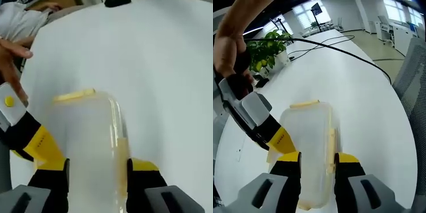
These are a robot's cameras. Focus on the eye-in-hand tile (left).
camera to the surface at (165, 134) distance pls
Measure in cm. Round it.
about 17 cm
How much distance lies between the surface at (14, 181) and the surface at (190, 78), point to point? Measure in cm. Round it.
about 45 cm
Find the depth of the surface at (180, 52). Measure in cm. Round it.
about 21 cm
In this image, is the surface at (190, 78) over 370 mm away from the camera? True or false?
false
